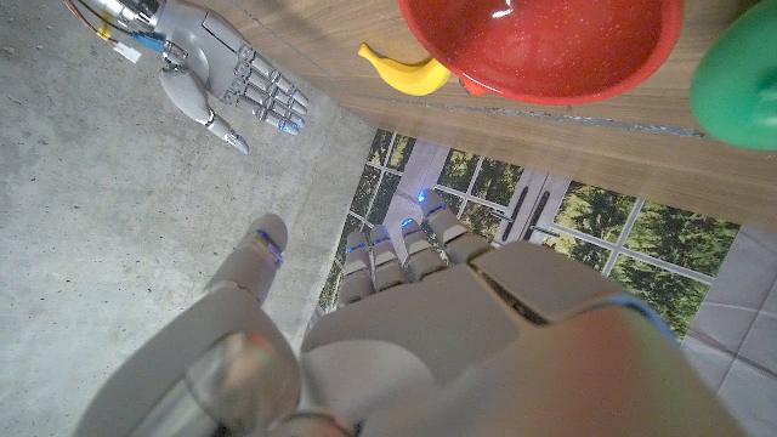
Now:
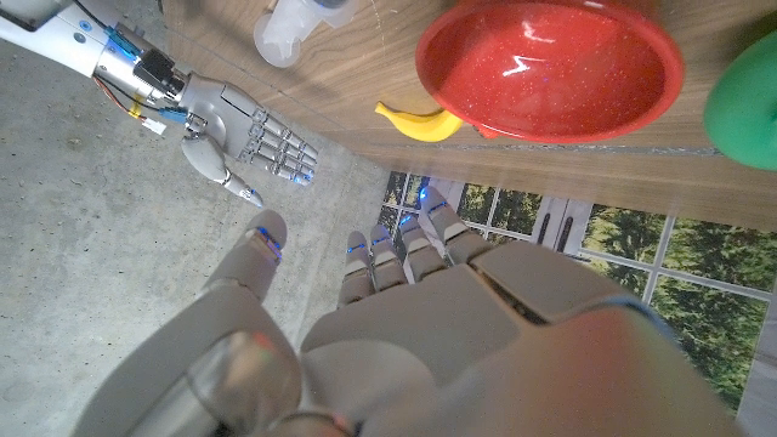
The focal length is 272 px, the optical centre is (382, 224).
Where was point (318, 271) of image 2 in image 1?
[295, 225]
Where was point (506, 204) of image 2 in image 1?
[488, 174]
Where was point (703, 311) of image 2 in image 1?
[652, 290]
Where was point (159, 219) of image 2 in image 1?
[119, 153]
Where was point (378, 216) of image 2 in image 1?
[360, 175]
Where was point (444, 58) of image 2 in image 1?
out of view
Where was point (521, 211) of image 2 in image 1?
[501, 182]
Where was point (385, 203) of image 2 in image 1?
[368, 162]
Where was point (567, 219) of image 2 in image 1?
[544, 193]
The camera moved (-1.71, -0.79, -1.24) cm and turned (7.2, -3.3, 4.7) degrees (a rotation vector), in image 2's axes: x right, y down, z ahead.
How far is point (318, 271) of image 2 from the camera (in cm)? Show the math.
Match in image 1: (295, 225)
Lens distortion: small
Corrected for the turn = (295, 225) rotated by (-7.2, 3.3, -4.7) degrees = (313, 266)
Parallax in x = 313 - 318 = -5 px, too small to triangulate
Depth ≈ 101.8 cm
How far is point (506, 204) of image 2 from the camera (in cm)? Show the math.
Match in image 1: (488, 174)
Lens distortion: small
Corrected for the turn = (488, 174) rotated by (-7.2, 3.3, -4.7) degrees = (501, 199)
Parallax in x = 501 - 506 = -5 px, too small to triangulate
Depth ≈ 70.0 cm
